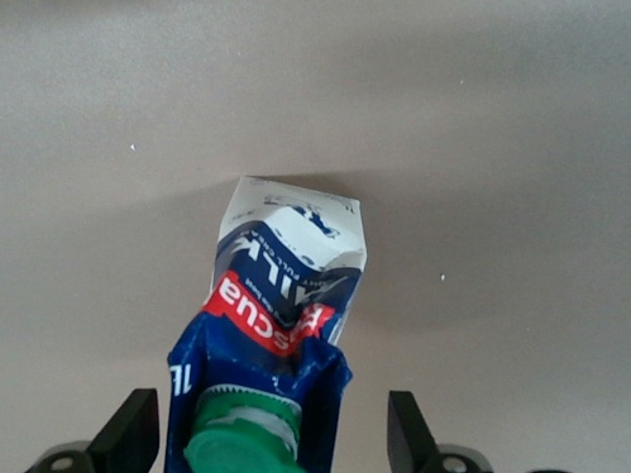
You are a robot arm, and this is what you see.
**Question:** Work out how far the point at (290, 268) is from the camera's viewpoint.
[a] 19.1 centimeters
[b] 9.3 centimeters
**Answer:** [a] 19.1 centimeters

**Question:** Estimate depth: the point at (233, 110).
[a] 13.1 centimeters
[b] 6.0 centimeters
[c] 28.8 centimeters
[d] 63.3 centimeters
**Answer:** [c] 28.8 centimeters

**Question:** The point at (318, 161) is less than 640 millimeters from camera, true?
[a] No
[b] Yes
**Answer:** [b] Yes

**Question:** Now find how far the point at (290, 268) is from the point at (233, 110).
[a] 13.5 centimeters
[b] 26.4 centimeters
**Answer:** [a] 13.5 centimeters

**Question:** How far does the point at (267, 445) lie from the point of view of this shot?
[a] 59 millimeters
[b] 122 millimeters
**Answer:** [b] 122 millimeters

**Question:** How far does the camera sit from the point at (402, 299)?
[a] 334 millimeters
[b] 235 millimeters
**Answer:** [a] 334 millimeters

